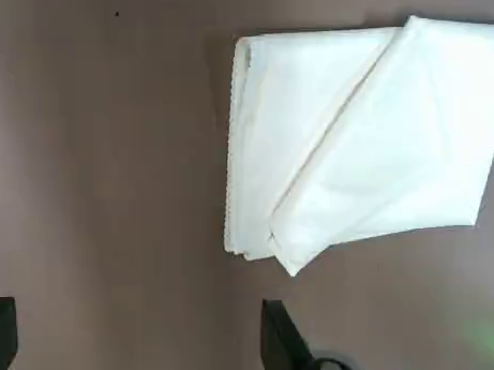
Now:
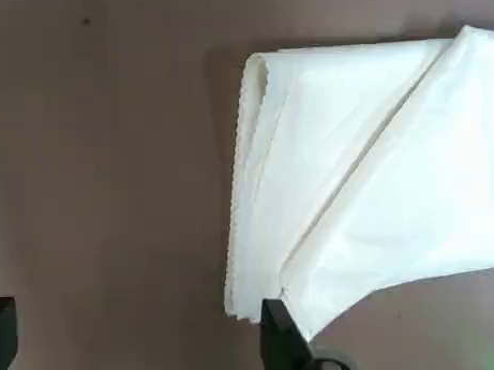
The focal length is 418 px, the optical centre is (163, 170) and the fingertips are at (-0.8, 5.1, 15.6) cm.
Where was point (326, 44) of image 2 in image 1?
[299, 31]
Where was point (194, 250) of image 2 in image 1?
[199, 196]
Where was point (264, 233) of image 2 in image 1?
[255, 183]
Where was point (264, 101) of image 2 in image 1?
[248, 75]
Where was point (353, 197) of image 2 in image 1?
[327, 155]
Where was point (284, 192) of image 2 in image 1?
[270, 149]
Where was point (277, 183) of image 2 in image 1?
[264, 142]
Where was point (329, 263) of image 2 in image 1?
[309, 208]
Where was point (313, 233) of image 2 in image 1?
[295, 186]
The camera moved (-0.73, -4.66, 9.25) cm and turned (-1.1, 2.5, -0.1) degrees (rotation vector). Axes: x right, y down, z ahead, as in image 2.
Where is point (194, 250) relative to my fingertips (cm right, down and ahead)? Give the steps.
Same point in image 1: (199, 196)
Lens distortion: small
Corrected for the turn = (199, 196) rotated by (1.1, -2.5, 0.1) degrees = (181, 188)
Shift in y = 188 - 250 = -62 px
Pixels from centre = 188 - 170 = 18 px
Depth = (focal length * move down - pixels from centre * move ahead) / shift = (418 * (-4.66) - 18 * 9.25) / (-62) = (-1947.88 - 166.5) / (-62) = -2114.38 / (-62) = 34.1 cm
Right of the camera = (x - centre x) * depth / focal length = (194 - 163) * 34.1 / 418 = 2.5 cm
Down from the camera = (y - centre y) * depth / focal length = (250 - 170) * 34.1 / 418 = 6.5 cm
Offset = (right, down, depth) - fingertips = (2.5, 6.5, 34.1) - (-0.8, 5.1, 15.6) = (3.3, 1.4, 18.5) cm
Between the fingers? no
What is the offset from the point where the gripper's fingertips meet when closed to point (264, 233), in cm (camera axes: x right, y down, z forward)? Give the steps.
Same point in image 1: (255, 183)
Lens distortion: small
Corrected for the turn = (255, 183) rotated by (1.1, -2.5, 0.1) degrees = (236, 175)
Shift in y = 175 - 233 = -58 px
Pixels from centre = 175 - 170 = 5 px
Depth = (focal length * move down - pixels from centre * move ahead) / shift = (418 * (-4.66) - 5 * 9.25) / (-58) = (-1947.88 - 46.25) / (-58) = -1994.13 / (-58) = 34.4 cm
Right of the camera = (x - centre x) * depth / focal length = (264 - 163) * 34.4 / 418 = 8.3 cm
Down from the camera = (y - centre y) * depth / focal length = (233 - 170) * 34.4 / 418 = 5.2 cm
Offset = (right, down, depth) - fingertips = (8.3, 5.2, 34.4) - (-0.8, 5.1, 15.6) = (9.1, 0.1, 18.8) cm
Between the fingers? no
